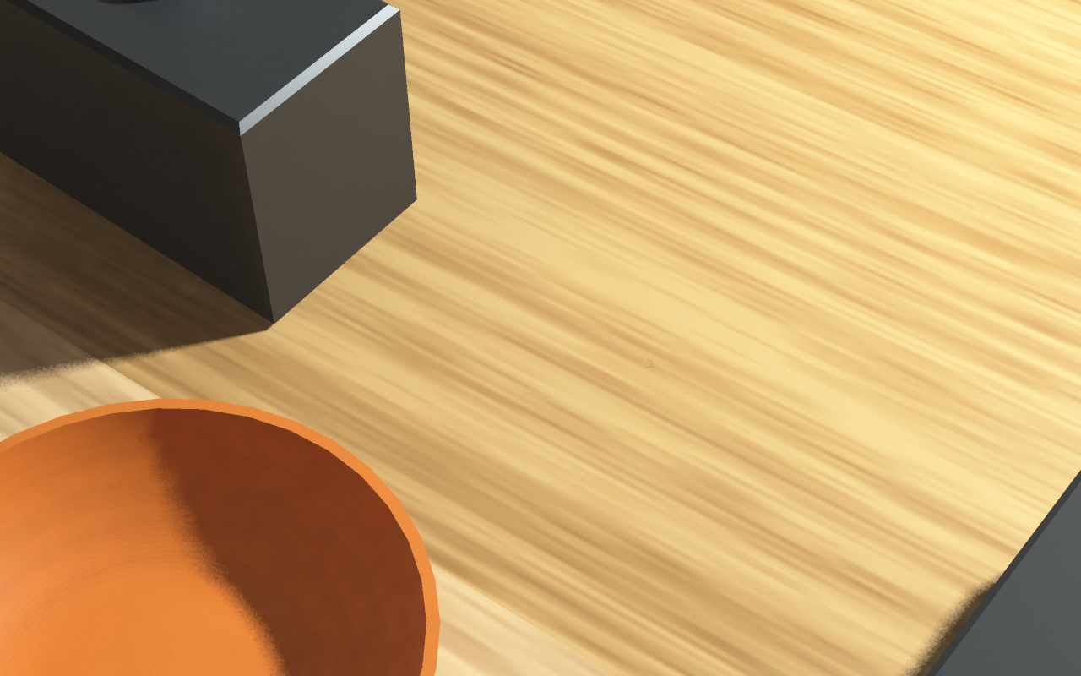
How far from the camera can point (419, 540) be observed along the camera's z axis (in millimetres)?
441

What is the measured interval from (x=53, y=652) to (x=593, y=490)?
136 mm

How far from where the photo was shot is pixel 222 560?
0.470m

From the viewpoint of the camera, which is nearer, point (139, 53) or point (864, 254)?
point (139, 53)

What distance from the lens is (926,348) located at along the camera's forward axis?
20.39 inches

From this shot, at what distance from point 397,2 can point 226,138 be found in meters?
0.151

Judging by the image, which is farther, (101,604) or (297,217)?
(297,217)

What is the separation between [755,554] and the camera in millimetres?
476

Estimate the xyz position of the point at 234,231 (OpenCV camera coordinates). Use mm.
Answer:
(-79, -27, 506)

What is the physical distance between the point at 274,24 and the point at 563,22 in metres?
0.135

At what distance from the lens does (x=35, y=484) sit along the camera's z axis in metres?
0.466

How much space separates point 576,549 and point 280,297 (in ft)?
0.357

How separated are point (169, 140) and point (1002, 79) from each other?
9.88 inches

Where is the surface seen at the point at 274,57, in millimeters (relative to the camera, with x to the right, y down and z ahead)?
(-66, -70, 488)

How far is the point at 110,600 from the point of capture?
0.465 meters

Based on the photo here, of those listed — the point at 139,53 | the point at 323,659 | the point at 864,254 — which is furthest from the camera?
the point at 864,254

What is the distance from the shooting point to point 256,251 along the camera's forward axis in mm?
505

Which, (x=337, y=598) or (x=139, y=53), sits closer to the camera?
(x=337, y=598)

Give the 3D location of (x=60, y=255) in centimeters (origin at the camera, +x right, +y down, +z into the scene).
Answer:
(-13.4, -2.3, 54.5)

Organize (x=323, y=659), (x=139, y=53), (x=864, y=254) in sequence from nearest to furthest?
(x=323, y=659) → (x=139, y=53) → (x=864, y=254)

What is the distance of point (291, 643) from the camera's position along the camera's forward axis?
45.6cm

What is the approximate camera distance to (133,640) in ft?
1.500

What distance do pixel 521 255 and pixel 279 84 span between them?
0.307ft
